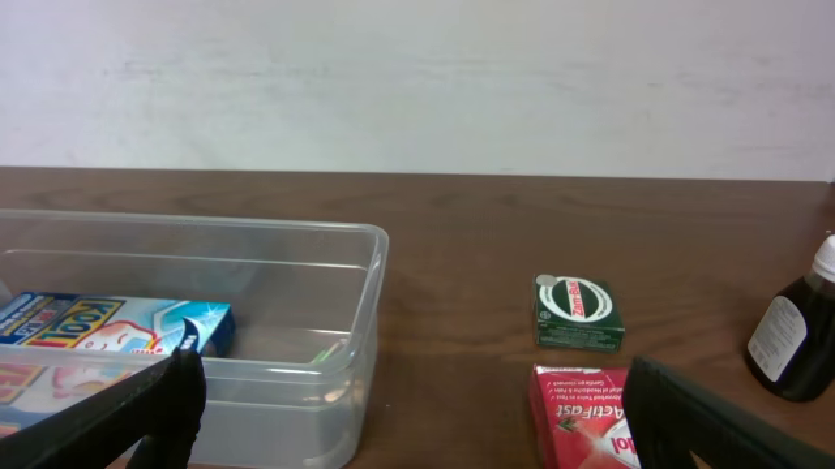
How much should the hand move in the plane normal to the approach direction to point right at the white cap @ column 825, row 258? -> Right 24.7 cm; down 4.8 cm.
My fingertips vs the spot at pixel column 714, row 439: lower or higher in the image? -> Higher.
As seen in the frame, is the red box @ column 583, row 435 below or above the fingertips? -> Below.
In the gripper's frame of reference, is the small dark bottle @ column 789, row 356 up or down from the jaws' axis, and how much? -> Down 11.5 cm.
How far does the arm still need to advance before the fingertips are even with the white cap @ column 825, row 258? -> 15.4 cm.
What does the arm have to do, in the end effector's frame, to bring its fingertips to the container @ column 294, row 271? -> Left 8.9 cm; down 8.4 cm; forward 20.0 cm.
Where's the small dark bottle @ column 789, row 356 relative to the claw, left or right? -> Right.
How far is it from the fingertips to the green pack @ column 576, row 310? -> 25.9 cm.
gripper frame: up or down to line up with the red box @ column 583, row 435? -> Down.
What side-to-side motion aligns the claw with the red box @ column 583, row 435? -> Right 9.1 cm.
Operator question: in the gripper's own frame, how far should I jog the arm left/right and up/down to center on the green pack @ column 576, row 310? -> Right 12.2 cm; down 11.6 cm.
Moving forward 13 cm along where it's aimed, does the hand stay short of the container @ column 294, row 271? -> Yes.
